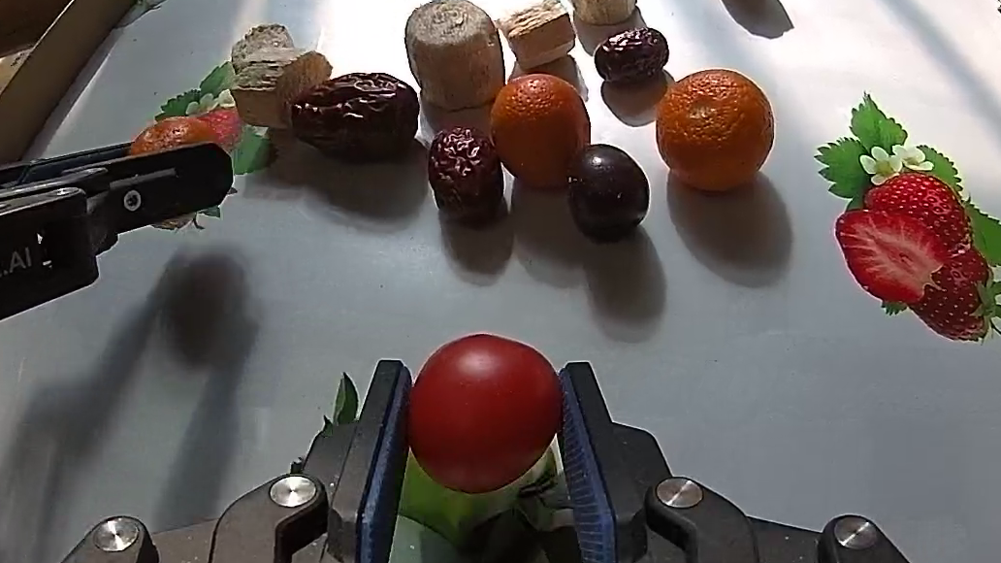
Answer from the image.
From the camera's viewpoint, the farther of the dark plum and the red cherry tomato is the dark plum.
The distance from the camera to the large red date is 18 cm.
The true width of the dark plum is 2 cm.
